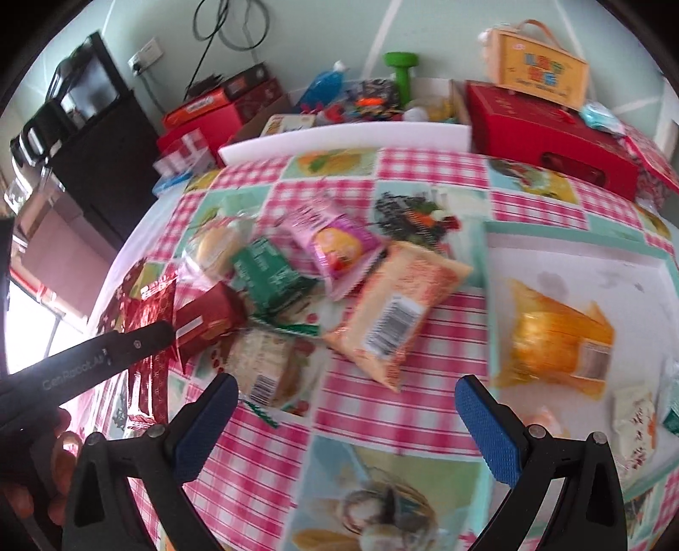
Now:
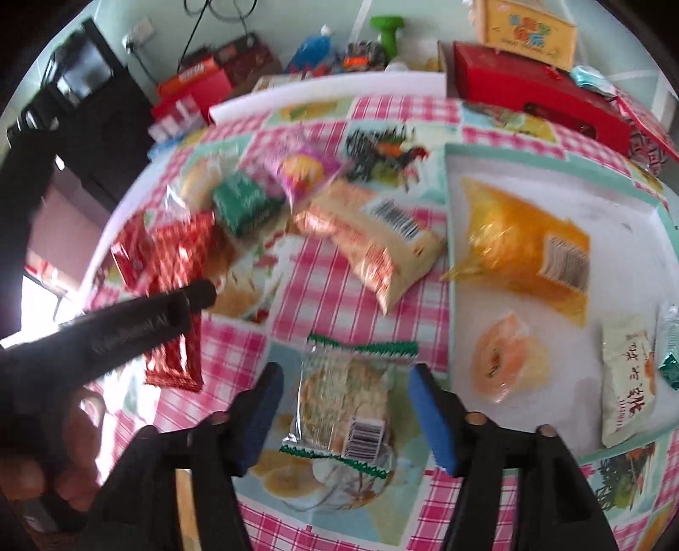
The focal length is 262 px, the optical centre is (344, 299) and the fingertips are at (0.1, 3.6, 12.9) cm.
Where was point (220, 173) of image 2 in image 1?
[240, 236]
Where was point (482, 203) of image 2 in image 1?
[527, 308]
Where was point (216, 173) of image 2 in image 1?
[236, 236]
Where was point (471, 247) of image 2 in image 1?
[515, 352]
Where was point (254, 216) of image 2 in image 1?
[285, 297]
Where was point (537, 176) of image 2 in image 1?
[563, 248]
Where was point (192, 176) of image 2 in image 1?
[209, 235]
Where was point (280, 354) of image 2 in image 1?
[325, 448]
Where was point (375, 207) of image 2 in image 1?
[418, 296]
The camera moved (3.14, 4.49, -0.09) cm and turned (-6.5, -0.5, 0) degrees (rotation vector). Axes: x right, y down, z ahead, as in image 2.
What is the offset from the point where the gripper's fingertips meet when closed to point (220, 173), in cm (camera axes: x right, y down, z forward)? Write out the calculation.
Match in image 1: (240, 236)
Lens distortion: too large to triangulate
Estimated depth ≈ 22.5 cm
Right of the camera ≈ -12.7 cm
Down from the camera ≈ -12.9 cm
From the fingertips = (right, down, depth) - fingertips = (-12.7, -12.9, 22.5) - (0.1, 3.6, 12.9) = (-12.8, -16.5, 9.6) cm
Is that point where the fingertips would close? no
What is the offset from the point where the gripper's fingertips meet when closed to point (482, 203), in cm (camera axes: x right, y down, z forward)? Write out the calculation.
Match in image 1: (527, 308)
Lens distortion: too large to triangulate
Estimated depth ≈ 11.7 cm
Right of the camera ≈ 7.3 cm
Down from the camera ≈ -5.0 cm
From the fingertips = (right, down, depth) - fingertips = (7.3, -5.0, 11.7) - (0.1, 3.6, 12.9) = (7.2, -8.6, -1.2) cm
Is that point where the fingertips would close? no
